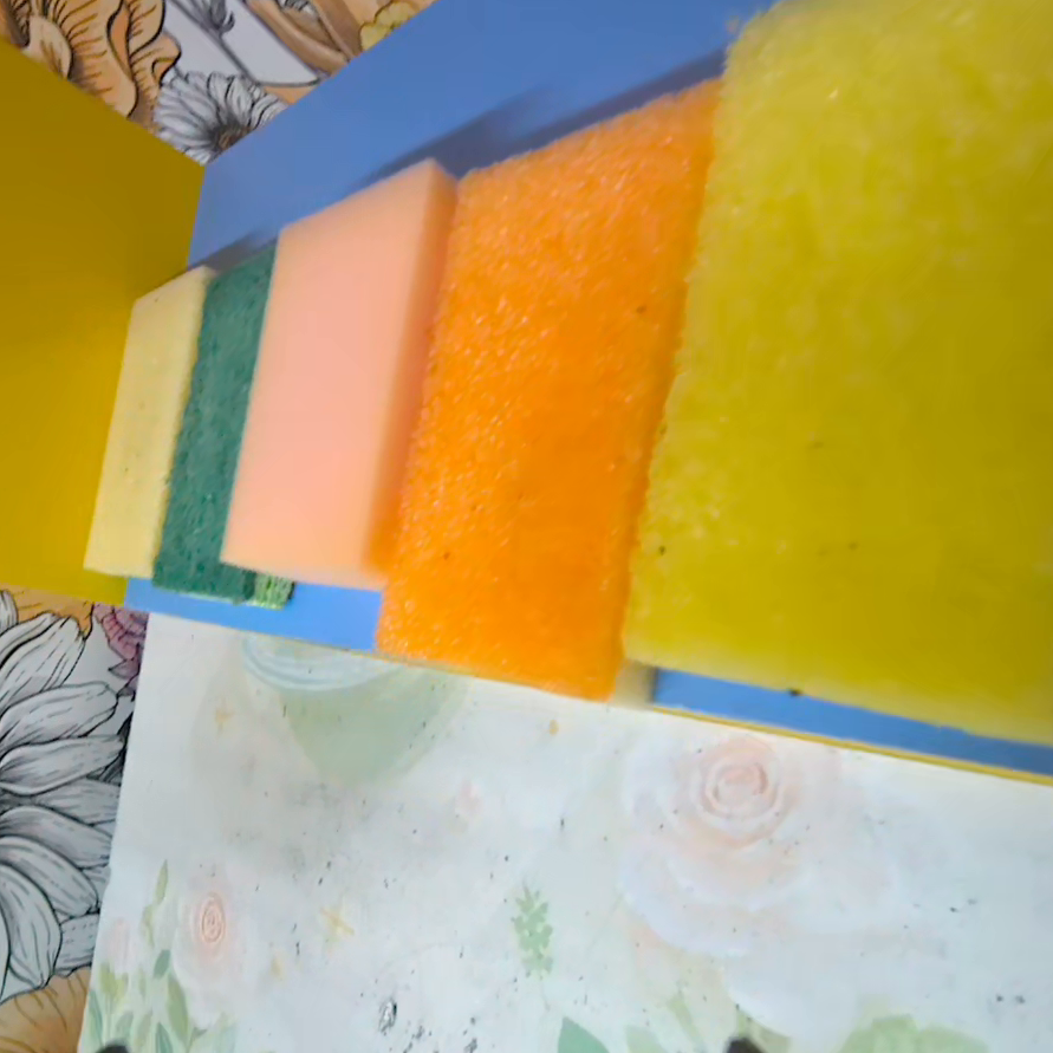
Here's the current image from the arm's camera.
Input: In the camera's view, should the gripper head left or right to get from the orange sponge at (576, 225) to the stray yellow sponge at (961, 102)?
Output: Right
Input: Going to the cream rectangular foam sponge at (363, 254) after the stray yellow sponge at (961, 102), would the gripper head left or right?
Output: Left
Input: Turn the image a quarter turn counterclockwise. Which of the dark green sponge at (189, 565) or the cream rectangular foam sponge at (363, 254) would then be further right?
Output: The dark green sponge
Input: Moving the center of a region of interest from the dark green sponge at (189, 565) over to the cream rectangular foam sponge at (363, 254), is the horizontal move to the right or left?
Output: Right
Input: To make the stray yellow sponge at (961, 102) as far from the camera as the cream rectangular foam sponge at (363, 254), which way would the stray yellow sponge at (961, 102) need to move, away from the camera or toward the camera?
Output: Away from the camera
Input: Someone says the stray yellow sponge at (961, 102) is farther from the camera than the dark green sponge at (189, 565). Are they right?
Output: No
